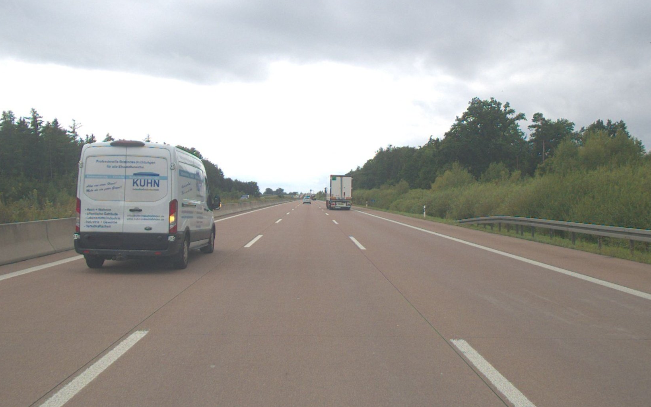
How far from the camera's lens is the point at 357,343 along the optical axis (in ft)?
22.7

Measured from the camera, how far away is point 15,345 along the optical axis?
257 inches

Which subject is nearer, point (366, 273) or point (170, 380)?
point (170, 380)

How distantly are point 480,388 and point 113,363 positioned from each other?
3281 mm

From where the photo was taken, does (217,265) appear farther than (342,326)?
Yes

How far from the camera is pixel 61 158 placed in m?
10.0

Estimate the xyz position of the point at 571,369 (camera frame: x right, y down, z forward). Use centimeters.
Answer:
(224, 144, 590)

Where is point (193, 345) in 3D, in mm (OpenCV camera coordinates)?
(-1375, 1404, 6693)

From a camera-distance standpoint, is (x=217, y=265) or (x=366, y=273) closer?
(x=366, y=273)

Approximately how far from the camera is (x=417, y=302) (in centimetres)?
955

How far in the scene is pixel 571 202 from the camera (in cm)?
2955

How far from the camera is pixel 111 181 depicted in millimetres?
10069

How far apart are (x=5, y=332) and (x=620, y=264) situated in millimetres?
13927

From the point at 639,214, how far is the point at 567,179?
10.5m

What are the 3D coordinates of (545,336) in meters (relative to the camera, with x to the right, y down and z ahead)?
(2.48, 1.43, 7.29)

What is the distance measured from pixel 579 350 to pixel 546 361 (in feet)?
2.89

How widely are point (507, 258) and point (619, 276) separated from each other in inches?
154

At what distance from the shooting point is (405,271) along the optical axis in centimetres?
1360

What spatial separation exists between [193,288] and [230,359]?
187 inches

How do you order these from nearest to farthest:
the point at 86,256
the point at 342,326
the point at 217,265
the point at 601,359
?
the point at 601,359, the point at 342,326, the point at 86,256, the point at 217,265

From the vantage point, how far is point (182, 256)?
43.0 feet

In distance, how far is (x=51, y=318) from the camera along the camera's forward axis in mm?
8045

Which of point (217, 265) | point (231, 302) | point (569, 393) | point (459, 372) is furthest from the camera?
point (217, 265)
